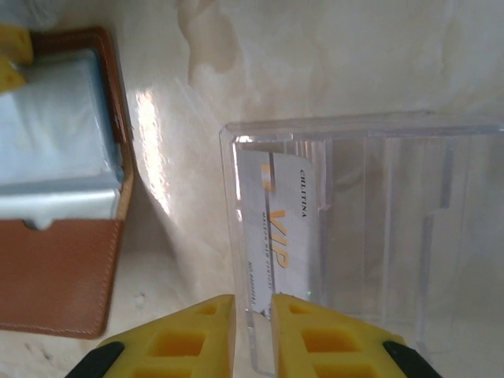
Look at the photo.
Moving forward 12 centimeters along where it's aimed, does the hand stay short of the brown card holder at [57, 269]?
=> No.
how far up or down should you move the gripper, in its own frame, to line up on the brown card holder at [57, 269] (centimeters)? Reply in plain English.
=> In the tool frame, the vertical correction needed to align with the brown card holder at [57, 269] is 3.3 centimeters down.
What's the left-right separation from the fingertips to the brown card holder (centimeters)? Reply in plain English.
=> Centering the tool tip on the brown card holder calls for a sideways translation of 10.1 centimeters to the left.
